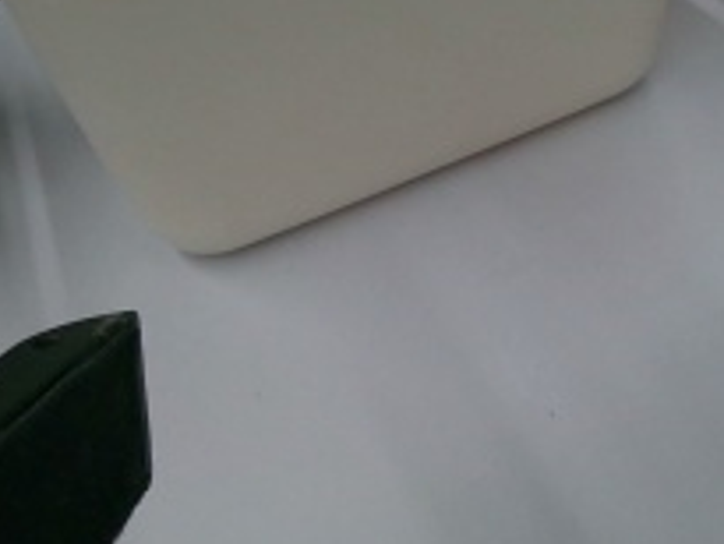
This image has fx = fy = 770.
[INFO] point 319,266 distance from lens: 314 millimeters
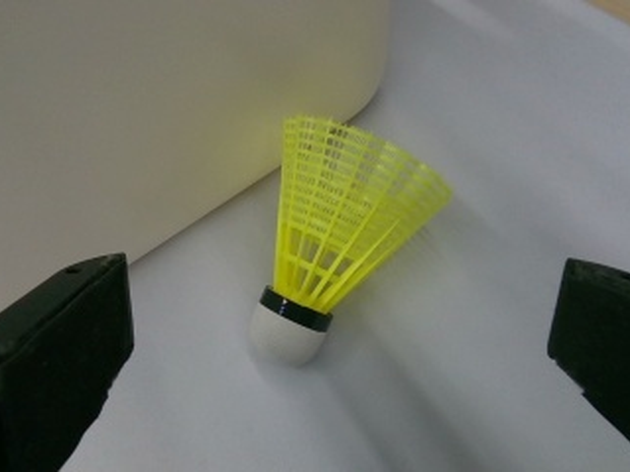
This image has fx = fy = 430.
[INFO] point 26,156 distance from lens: 108 millimeters
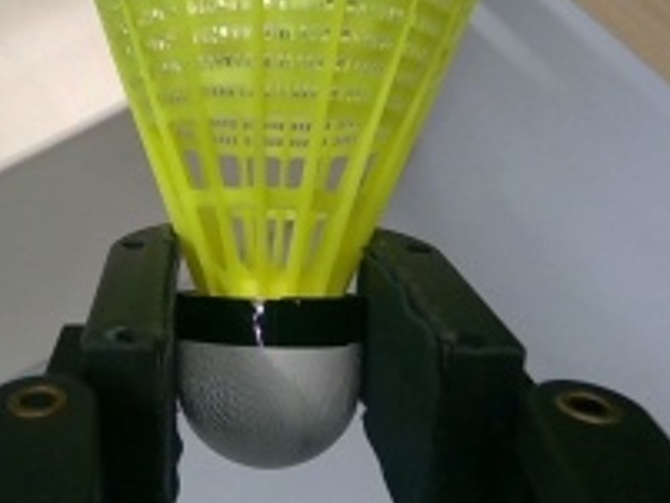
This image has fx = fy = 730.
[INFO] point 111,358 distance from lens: 70 millimeters
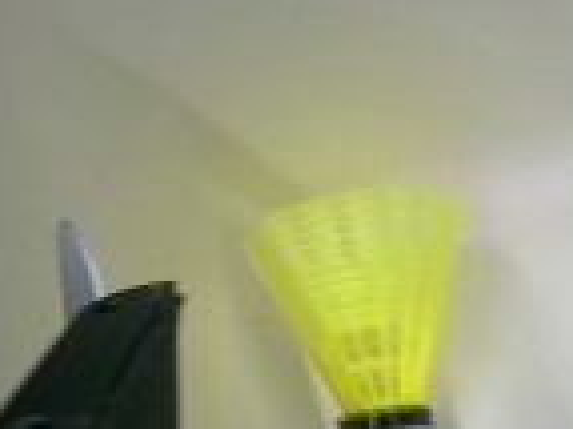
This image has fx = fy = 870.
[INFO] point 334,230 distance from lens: 238 millimeters
